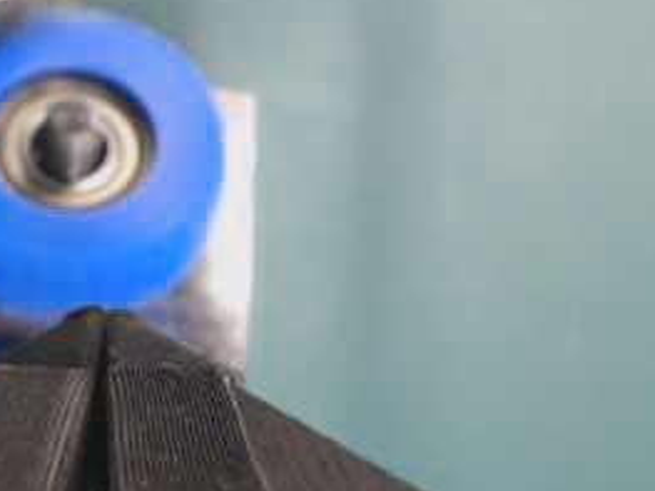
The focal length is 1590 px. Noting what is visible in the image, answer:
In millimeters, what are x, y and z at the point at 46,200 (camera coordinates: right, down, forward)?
(-53, -9, 299)

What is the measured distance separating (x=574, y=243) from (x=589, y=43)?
6.3cm

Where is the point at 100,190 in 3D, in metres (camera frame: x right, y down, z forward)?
(-0.044, -0.011, 0.304)

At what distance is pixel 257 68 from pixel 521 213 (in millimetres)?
76

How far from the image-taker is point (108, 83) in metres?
0.313

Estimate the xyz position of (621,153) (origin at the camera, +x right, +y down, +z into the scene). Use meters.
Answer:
(0.075, -0.024, 0.419)

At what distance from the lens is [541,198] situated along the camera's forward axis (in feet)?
1.334

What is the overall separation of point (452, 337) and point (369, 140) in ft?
0.186

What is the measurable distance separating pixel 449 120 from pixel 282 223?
0.056 meters

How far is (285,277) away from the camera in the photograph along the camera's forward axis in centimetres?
37.9

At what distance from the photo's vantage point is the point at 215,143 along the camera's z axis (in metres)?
0.310

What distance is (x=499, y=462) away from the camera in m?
0.367

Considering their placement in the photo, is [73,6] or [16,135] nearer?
[16,135]

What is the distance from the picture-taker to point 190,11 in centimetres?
41.2

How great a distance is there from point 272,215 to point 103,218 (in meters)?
0.097

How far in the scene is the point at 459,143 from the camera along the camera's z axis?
16.13 inches

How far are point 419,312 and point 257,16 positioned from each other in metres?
0.092

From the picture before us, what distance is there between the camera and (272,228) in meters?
0.385

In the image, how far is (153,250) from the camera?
296mm
